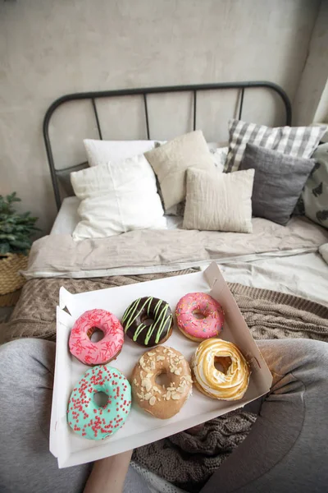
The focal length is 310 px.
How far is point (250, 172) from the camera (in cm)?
160.7
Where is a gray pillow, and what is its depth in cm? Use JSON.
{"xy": [275, 181], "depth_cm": 159.5}
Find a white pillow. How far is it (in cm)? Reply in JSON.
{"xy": [117, 199], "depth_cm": 162.1}
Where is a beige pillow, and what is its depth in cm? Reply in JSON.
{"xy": [179, 163], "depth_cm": 169.1}
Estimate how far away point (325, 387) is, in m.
0.794
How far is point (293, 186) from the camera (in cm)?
158.4
